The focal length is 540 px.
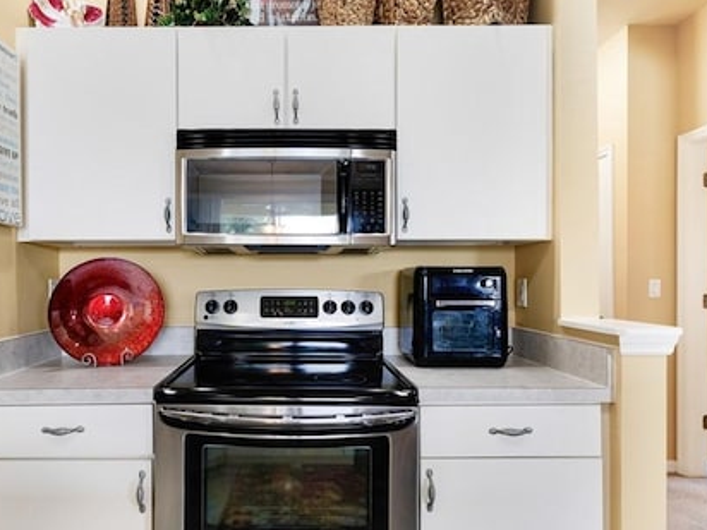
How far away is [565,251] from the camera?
1.95 m

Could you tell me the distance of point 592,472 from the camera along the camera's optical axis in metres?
1.61

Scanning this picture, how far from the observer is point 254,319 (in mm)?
1934

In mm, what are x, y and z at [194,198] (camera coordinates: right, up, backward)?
(-540, 226, -1788)

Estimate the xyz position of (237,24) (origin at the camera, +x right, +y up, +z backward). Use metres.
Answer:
(-0.41, 0.85, -1.90)

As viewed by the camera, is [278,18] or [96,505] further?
[278,18]

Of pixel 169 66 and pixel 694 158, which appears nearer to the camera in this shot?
pixel 169 66

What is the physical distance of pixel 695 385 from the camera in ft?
12.0

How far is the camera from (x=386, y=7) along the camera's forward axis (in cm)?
202

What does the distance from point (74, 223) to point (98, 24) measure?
787mm

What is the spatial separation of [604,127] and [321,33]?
2828 mm

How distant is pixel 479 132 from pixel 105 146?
1.28m

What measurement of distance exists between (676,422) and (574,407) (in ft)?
8.47

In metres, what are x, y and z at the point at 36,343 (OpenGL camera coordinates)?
(-1.16, -0.29, -1.86)

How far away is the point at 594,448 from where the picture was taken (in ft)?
5.31

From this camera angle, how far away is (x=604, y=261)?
13.1 feet

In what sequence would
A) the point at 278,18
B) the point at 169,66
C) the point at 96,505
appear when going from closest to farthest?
the point at 96,505 < the point at 169,66 < the point at 278,18

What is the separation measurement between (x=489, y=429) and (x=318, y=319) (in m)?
0.70

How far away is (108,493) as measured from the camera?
1.44 meters

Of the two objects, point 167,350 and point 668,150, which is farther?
point 668,150

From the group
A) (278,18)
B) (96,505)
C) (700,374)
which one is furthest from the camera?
(700,374)

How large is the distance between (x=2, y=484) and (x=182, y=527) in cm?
53

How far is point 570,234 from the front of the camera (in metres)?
1.96
